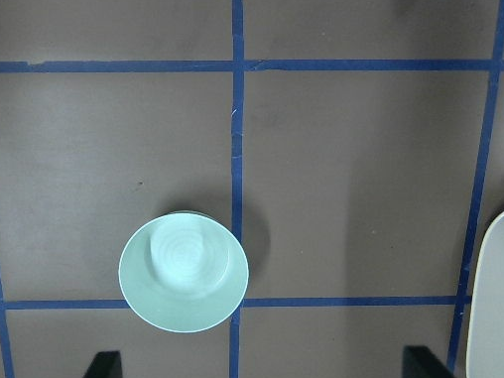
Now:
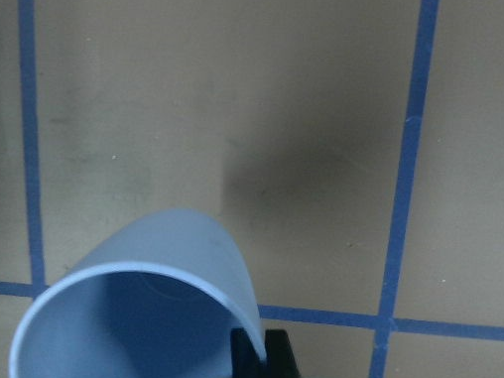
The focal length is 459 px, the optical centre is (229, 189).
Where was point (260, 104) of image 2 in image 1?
out of view
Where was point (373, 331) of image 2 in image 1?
[489, 71]
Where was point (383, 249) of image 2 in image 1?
[497, 4]
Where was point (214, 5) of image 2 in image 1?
out of view
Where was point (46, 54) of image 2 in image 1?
out of view
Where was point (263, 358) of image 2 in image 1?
on the gripper
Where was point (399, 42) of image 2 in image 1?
out of view
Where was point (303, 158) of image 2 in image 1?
out of view
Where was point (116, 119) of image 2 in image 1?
out of view
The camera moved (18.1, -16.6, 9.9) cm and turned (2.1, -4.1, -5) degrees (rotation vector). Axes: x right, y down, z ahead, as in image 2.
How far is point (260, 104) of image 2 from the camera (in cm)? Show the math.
In image 1: out of view, so can't triangulate
Depth by eye ≈ 27.7 cm
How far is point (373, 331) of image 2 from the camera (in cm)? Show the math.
In image 1: (489, 71)
Lens distortion: small
Corrected for the turn = (489, 71) rotated by (-2.1, 4.1, 5) degrees = (541, 109)
Shift in y = 109 - 331 = -222 px
Pixels from centre = 109 - 189 = -80 px
Depth = (focal length × move down - pixels from centre × move ahead) / shift = (459 × (-16.6) - (-80) × 9.9) / (-222) = (-7619.4 - (-792)) / (-222) = -6827.4 / (-222) = 30.8 cm
